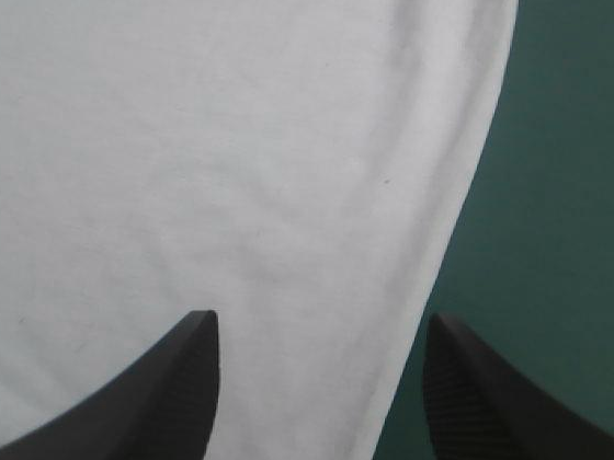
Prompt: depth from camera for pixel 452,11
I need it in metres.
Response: It's 0.274 m away.

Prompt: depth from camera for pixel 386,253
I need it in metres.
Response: It's 0.265 m away.

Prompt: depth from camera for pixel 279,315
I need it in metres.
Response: It's 0.267 m away.

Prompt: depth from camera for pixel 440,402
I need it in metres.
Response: It's 0.109 m away.

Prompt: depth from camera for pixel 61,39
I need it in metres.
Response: It's 0.294 m away.

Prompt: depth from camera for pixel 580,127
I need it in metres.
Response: It's 0.262 m away.

